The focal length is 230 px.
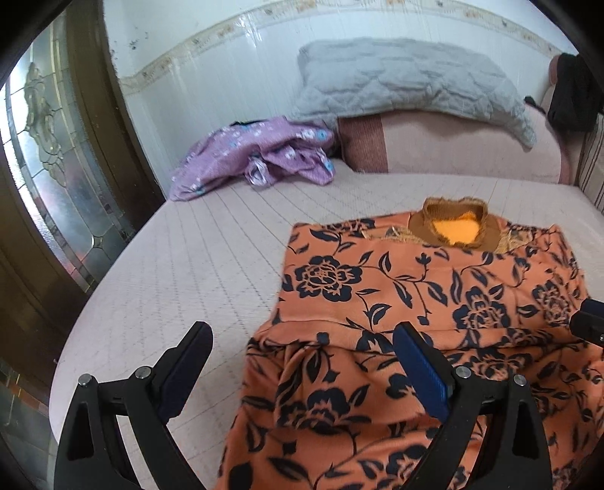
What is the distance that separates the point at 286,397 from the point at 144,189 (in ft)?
3.445

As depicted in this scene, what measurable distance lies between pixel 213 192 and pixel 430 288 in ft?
1.697

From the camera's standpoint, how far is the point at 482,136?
0.375m

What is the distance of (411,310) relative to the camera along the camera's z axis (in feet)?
0.656

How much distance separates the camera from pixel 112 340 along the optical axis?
25.2 cm

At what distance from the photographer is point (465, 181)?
0.397 meters

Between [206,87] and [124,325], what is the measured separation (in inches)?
34.53

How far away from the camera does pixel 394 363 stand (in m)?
0.163

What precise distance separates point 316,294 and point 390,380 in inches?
4.15

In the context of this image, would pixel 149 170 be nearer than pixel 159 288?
No

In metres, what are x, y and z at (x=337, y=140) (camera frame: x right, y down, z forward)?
(0.094, -0.308, 0.540)

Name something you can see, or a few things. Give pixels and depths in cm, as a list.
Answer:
- pink bolster (464, 143): 40.4 cm

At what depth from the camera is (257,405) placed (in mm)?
163

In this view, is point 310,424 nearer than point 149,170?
Yes

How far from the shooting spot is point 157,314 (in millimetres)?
278

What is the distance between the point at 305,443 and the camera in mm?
136

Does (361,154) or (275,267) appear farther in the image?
(361,154)

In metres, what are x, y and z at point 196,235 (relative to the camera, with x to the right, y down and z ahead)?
(-0.203, -0.045, 0.412)
